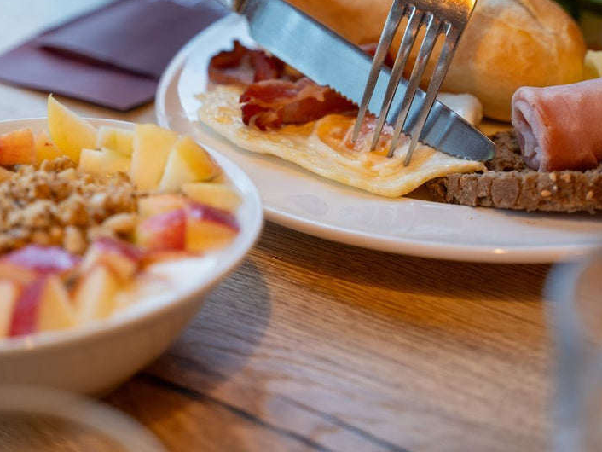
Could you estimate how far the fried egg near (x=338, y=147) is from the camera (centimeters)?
51.4 cm
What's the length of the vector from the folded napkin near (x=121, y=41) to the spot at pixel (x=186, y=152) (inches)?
9.1 in
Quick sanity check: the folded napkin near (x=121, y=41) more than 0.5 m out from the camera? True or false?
true
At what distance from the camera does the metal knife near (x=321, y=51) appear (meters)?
0.530 m
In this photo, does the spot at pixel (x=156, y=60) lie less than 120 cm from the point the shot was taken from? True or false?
true
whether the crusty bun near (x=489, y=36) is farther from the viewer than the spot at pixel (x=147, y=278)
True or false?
true
